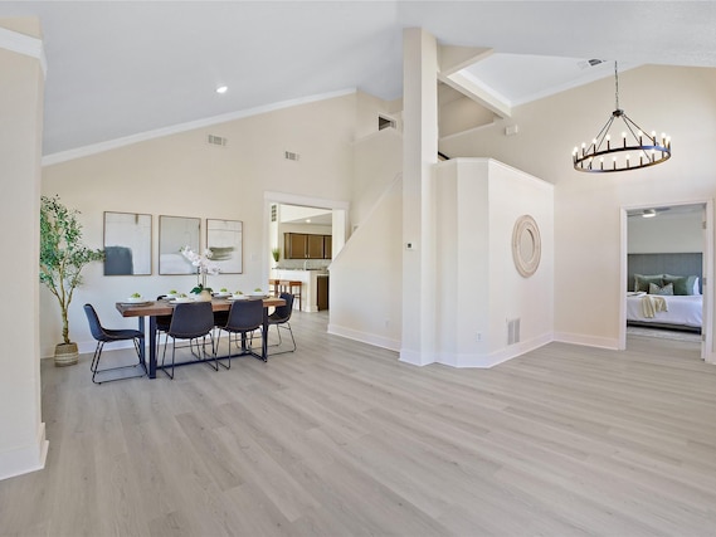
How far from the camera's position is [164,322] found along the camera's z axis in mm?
4626

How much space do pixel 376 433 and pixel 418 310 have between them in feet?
6.72

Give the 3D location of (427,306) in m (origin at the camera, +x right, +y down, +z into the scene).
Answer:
(0.88, 0.47, 4.49)

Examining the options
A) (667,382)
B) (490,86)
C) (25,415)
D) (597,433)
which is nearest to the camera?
(25,415)

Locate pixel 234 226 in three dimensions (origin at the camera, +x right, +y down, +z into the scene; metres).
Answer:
(-2.10, -0.72, 6.29)

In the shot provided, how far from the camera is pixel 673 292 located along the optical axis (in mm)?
7276

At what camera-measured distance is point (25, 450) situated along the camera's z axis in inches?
86.5

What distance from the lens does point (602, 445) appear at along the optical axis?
2410 mm

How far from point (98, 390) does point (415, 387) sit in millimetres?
3093

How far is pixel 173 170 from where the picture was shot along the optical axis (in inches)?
224

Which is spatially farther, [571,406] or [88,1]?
[571,406]

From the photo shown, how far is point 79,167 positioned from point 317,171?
3.91 m

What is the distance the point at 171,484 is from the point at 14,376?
110 centimetres

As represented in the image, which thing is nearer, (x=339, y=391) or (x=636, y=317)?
(x=339, y=391)

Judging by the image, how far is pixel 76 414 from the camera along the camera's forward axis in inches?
120

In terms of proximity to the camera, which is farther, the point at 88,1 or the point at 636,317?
the point at 636,317

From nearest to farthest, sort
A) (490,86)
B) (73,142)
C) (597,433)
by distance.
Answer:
(597,433), (73,142), (490,86)

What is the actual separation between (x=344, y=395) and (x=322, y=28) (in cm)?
410

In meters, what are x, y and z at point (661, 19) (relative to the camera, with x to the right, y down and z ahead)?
(2.11, -1.73, 2.42)

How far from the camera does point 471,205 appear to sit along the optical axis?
437cm

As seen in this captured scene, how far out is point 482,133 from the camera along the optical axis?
6721 millimetres

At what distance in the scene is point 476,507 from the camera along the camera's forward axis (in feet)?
5.97

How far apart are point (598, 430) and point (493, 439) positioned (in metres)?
0.85
